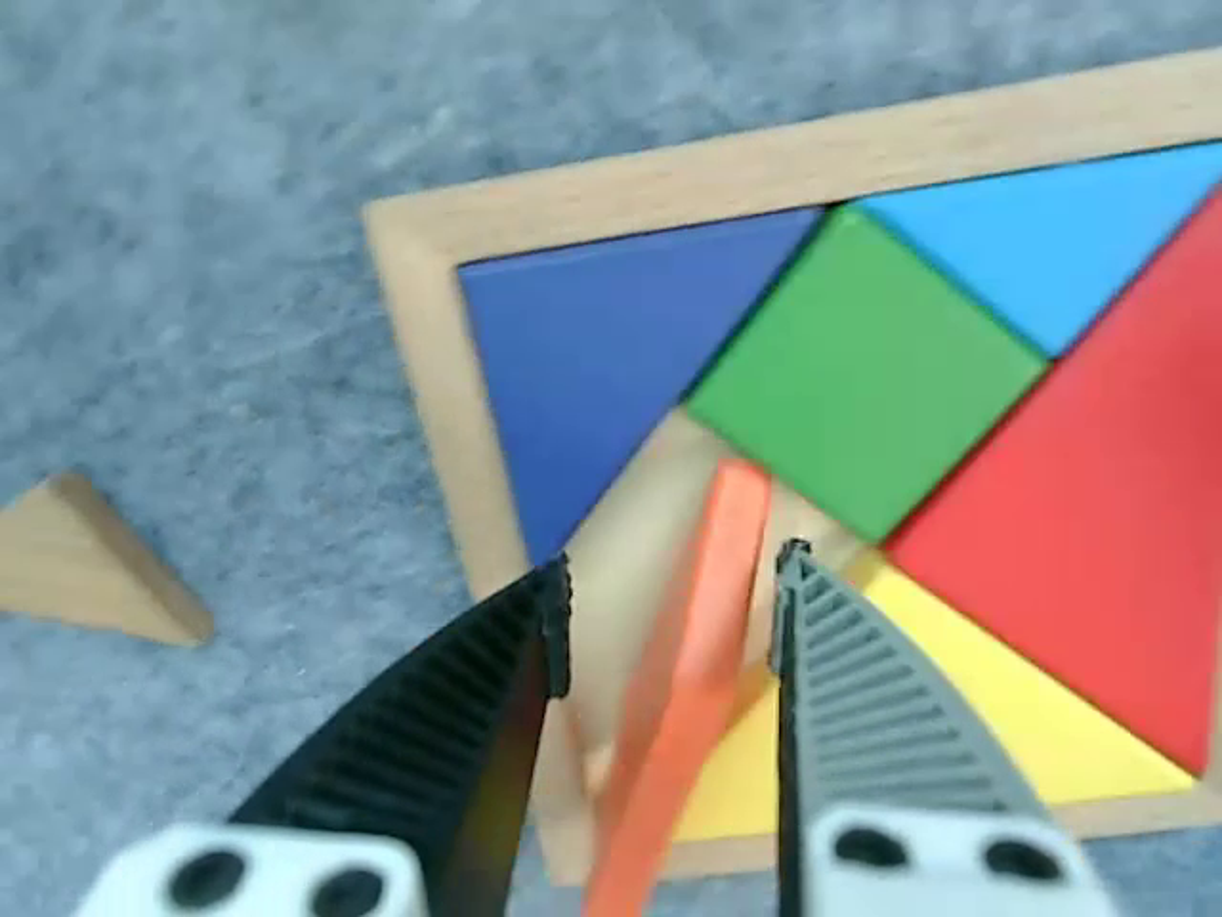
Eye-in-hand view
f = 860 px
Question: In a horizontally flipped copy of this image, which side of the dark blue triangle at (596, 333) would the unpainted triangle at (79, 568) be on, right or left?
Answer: right

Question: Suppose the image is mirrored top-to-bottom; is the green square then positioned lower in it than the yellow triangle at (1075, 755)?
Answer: yes

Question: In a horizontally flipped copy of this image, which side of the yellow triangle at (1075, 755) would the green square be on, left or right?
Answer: right

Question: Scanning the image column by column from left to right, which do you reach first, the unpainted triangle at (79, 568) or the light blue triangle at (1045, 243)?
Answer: the unpainted triangle

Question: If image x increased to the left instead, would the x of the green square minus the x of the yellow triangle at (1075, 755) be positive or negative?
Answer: positive

